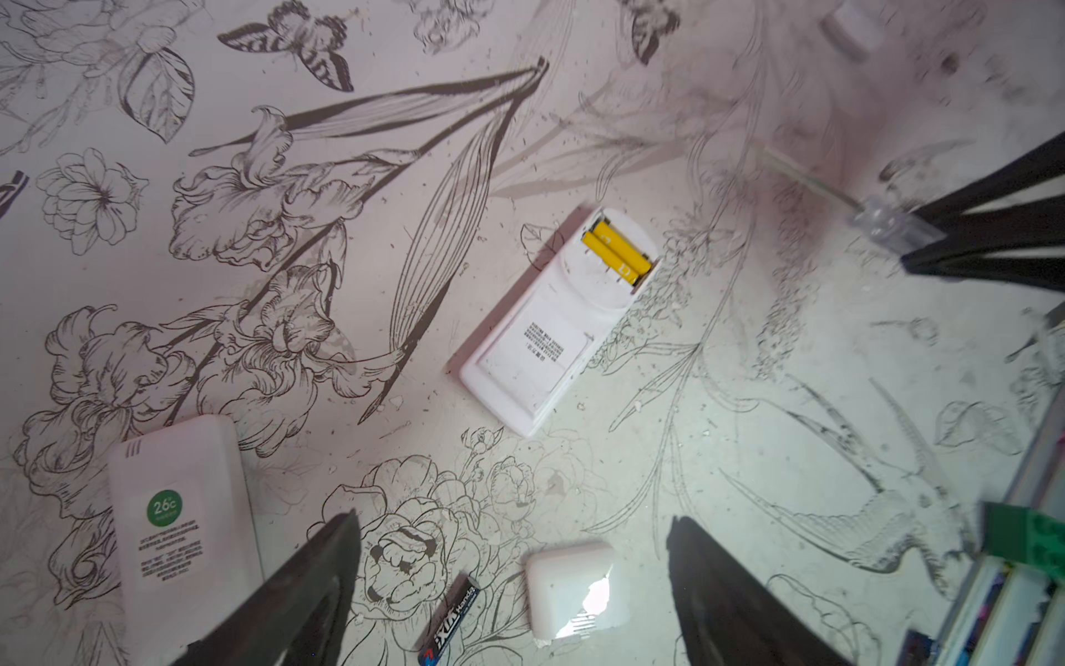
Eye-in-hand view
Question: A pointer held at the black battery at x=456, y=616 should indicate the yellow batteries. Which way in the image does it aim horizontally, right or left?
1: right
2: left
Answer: 1

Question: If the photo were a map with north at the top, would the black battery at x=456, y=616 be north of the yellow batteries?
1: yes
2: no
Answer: 2

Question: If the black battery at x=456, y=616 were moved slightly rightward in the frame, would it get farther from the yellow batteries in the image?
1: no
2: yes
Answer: 1

